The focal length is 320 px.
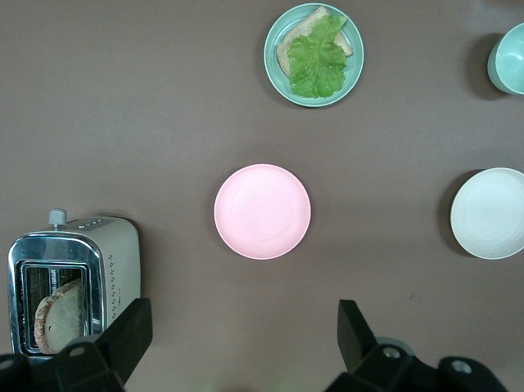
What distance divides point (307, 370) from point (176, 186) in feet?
1.669

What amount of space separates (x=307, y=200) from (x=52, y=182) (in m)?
0.534

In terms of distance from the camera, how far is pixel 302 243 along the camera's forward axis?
2.260ft

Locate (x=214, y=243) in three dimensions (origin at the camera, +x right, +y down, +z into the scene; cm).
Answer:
(-10.9, 9.6, 68.5)

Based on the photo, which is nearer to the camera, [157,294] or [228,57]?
[228,57]

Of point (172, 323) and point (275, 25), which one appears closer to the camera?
point (275, 25)

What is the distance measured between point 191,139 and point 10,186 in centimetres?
39.0

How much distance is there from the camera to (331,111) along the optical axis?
65.9 centimetres

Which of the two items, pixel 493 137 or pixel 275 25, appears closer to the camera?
pixel 275 25

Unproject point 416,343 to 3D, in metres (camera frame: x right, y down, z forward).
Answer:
(0.348, 0.331, 0.721)

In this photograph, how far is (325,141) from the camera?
0.666 metres

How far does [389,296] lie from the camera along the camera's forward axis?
707 millimetres

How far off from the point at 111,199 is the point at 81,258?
19.2cm

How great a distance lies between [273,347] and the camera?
71.3cm

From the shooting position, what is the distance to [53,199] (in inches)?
26.14

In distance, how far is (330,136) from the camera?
2.182 feet

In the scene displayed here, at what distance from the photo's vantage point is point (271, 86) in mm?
651
